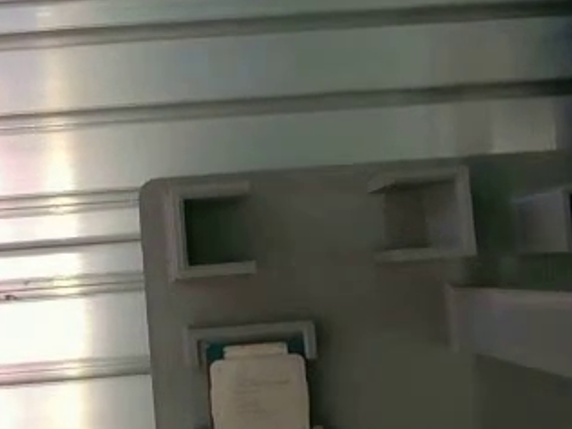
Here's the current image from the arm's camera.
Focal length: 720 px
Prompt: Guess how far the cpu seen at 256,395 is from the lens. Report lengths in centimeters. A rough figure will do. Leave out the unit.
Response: 32

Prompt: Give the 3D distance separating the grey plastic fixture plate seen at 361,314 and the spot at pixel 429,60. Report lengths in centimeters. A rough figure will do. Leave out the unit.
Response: 13

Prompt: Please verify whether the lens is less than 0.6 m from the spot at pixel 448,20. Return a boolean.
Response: True

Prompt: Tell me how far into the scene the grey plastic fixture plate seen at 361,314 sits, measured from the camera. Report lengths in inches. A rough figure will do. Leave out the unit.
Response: 14

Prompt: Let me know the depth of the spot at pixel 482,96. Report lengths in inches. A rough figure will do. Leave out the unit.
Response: 14

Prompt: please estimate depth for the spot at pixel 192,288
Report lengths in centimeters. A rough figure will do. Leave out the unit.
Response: 33

